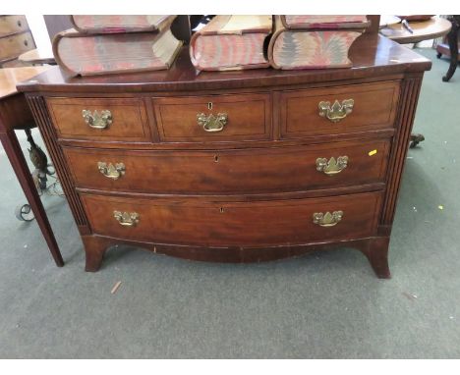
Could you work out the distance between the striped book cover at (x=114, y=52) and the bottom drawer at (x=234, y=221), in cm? 64.0 cm
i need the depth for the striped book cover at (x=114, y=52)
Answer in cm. 134.9 cm
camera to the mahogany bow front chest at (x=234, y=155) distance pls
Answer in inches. 55.7 in
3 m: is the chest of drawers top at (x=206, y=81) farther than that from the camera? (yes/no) no
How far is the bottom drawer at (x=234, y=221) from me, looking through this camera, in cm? 155.0 cm
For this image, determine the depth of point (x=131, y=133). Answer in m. 1.406 m
